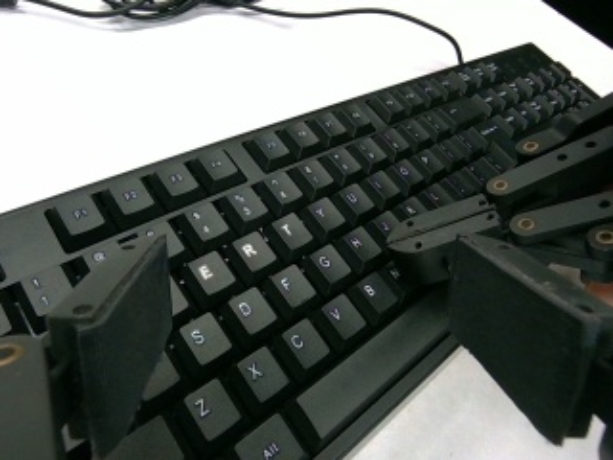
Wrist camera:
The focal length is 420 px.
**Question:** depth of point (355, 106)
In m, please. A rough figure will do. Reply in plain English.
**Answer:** From the lens, point (355, 106) is about 0.22 m away.

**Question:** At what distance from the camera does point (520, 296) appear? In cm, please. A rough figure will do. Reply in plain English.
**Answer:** The estimated depth of point (520, 296) from the camera is 8 cm.

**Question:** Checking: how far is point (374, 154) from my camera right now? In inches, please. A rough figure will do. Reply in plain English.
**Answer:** In this image, the depth of point (374, 154) is roughly 8 in.

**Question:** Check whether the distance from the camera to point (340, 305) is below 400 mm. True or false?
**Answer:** true

